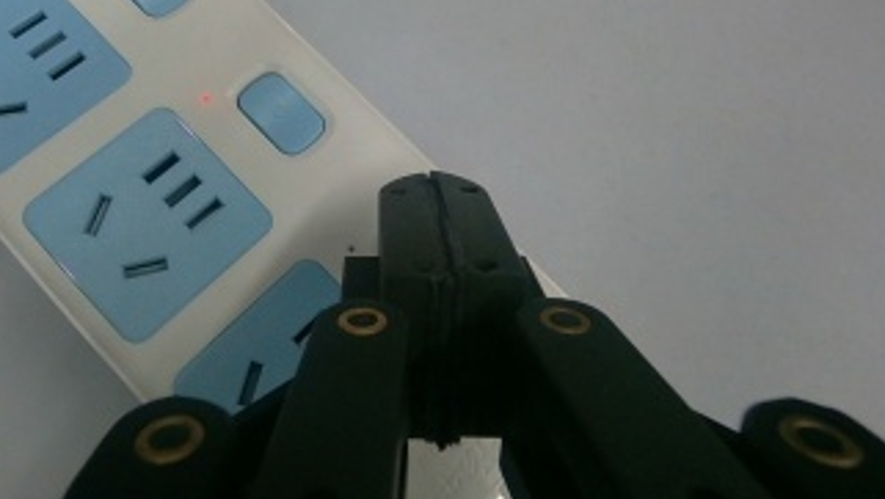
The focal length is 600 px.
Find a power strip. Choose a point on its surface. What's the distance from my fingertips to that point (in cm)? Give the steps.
Where the fingertips would meet: pixel (423, 224), depth: about 11.4 cm
Power strip: pixel (158, 144), depth: about 11.8 cm
Forward = object depth - fingertip depth = 11.8 - 11.4 = 0.4 cm
Right of the fingertips: about -5.2 cm
Down from the fingertips: about -1.5 cm
Total distance = sqrt(forward^2 + right^2 + down^2) = sqrt(0.4^2 + (-5.2)^2 + (-1.5)^2) = 5.4 cm
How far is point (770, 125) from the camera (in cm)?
17.1
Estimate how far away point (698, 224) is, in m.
0.159
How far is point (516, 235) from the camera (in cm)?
15.2
